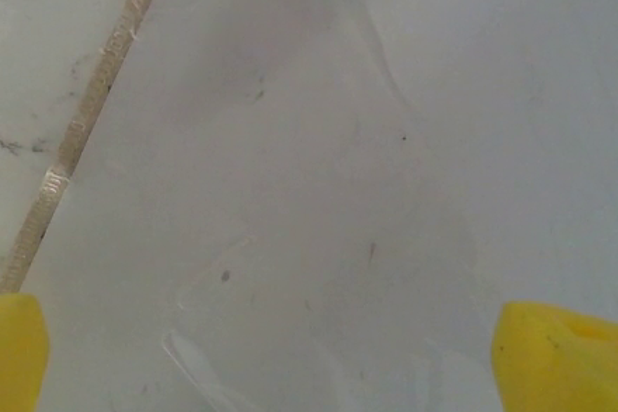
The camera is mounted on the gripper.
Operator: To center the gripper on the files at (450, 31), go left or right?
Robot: Right
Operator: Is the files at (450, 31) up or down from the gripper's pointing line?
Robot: Up
